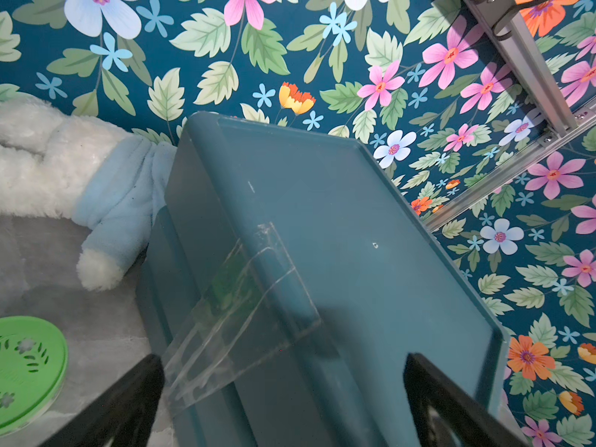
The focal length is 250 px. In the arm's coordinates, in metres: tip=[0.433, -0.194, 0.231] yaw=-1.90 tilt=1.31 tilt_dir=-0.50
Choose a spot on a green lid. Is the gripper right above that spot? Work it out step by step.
Green lid: pixel (6, 360)
Where the gripper would land: (289, 366)
Error right in the picture ≈ -0.125 m
Error up in the picture ≈ 0.028 m
Picture right, in the arm's axes = (cos(yaw), sin(yaw)) = (cos(-1.90), sin(-1.90)) = (-0.323, -0.946)
Picture up, in the arm's axes = (-sin(yaw), cos(yaw)) = (0.946, -0.323)
Move = error right × picture right + error up × picture up = -0.125 × (-0.323, -0.946) + 0.028 × (0.946, -0.323) = (0.067, 0.109) m
Target = tip + move = (0.433, -0.194) + (0.067, 0.109) = (0.500, -0.085) m
Length of the move = √(0.067² + 0.109²) = 0.128 m
Lined up (within 0.02 m)? 0.128 ≥ 0.02, so no
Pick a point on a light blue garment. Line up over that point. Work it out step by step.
Light blue garment: pixel (120, 202)
Where the gripper would land: (289, 366)
Error right in the picture ≈ -0.113 m
Error up in the picture ≈ 0.157 m
Picture right, in the arm's axes = (cos(yaw), sin(yaw)) = (cos(-1.90), sin(-1.90)) = (-0.323, -0.946)
Picture up, in the arm's axes = (-sin(yaw), cos(yaw)) = (0.946, -0.323)
Move = error right × picture right + error up × picture up = -0.113 × (-0.323, -0.946) + 0.157 × (0.946, -0.323) = (0.185, 0.056) m
Target = tip + move = (0.433, -0.194) + (0.185, 0.056) = (0.618, -0.138) m
Length of the move = √(0.185² + 0.056²) = 0.193 m
Already lined up (within 0.02 m)? 0.193 ≥ 0.02, so no
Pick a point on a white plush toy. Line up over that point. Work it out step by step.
White plush toy: pixel (83, 171)
Where the gripper would land: (289, 366)
Error right in the picture ≈ -0.153 m
Error up in the picture ≈ 0.173 m
Picture right, in the arm's axes = (cos(yaw), sin(yaw)) = (cos(-1.90), sin(-1.90)) = (-0.323, -0.946)
Picture up, in the arm's axes = (-sin(yaw), cos(yaw)) = (0.946, -0.323)
Move = error right × picture right + error up × picture up = -0.153 × (-0.323, -0.946) + 0.173 × (0.946, -0.323) = (0.213, 0.089) m
Target = tip + move = (0.433, -0.194) + (0.213, 0.089) = (0.646, -0.105) m
Length of the move = √(0.213² + 0.089²) = 0.231 m
Already lined up (within 0.02 m)? 0.231 ≥ 0.02, so no
